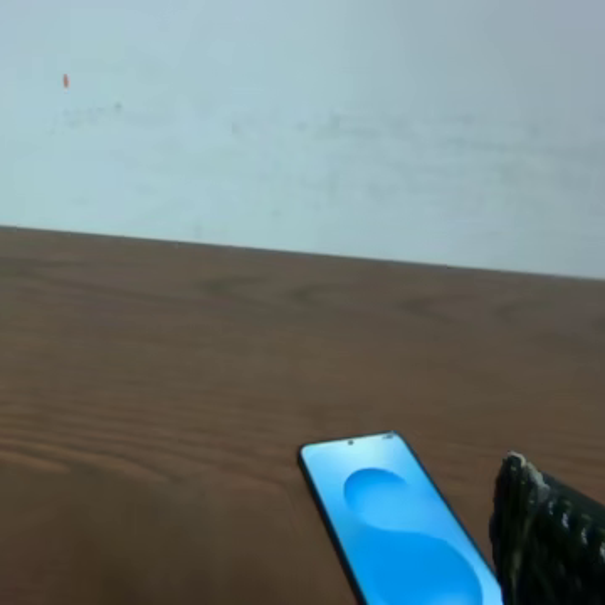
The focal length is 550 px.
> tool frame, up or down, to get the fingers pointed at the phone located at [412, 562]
For pointing at the phone located at [412, 562], the required vertical shift in the end effector's frame is down.
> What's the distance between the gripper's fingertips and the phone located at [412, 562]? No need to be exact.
The fingertips are 24 cm from the phone located at [412, 562].
